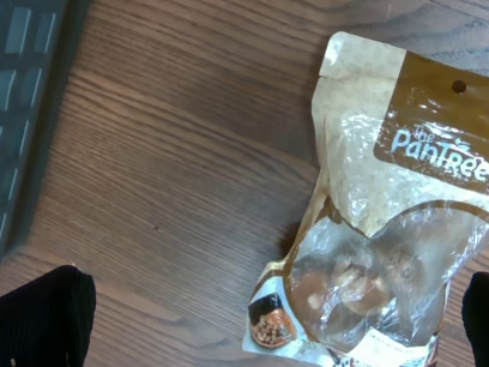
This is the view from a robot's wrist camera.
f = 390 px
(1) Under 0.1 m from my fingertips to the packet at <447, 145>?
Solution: No
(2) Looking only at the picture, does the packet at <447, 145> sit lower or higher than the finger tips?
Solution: Higher
